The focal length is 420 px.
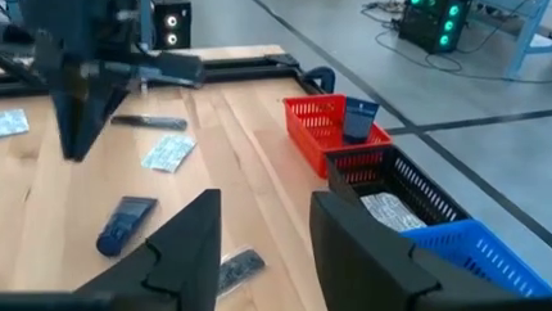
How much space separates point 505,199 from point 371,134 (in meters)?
1.64

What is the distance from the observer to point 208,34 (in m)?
3.43

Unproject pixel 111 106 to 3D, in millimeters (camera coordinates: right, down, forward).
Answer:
(-134, -40, 324)

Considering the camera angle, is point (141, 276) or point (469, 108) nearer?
point (141, 276)

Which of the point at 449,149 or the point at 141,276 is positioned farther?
the point at 449,149

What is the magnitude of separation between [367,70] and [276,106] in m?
2.47

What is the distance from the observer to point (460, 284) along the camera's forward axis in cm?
6.6

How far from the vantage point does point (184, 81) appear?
308 mm

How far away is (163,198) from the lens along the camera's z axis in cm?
53.1

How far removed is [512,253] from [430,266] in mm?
427

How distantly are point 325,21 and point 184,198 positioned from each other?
3.75 metres

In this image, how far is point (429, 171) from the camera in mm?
2101

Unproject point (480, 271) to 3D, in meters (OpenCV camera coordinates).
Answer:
(0.214, 0.122, 0.468)

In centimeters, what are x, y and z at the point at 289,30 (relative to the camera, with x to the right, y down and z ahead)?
(11.3, -111.4, 369.3)

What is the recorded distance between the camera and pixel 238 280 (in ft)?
1.44

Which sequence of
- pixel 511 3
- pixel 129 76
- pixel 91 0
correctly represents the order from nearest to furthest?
pixel 91 0, pixel 129 76, pixel 511 3

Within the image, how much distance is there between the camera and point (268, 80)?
860 millimetres

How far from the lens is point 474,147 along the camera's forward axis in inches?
92.12

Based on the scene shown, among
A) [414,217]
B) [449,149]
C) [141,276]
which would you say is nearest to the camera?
[141,276]

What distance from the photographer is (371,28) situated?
3.91 m

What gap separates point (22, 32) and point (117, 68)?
3.17 inches

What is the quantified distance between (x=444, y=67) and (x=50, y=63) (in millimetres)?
3361

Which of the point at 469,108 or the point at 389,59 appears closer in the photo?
the point at 469,108
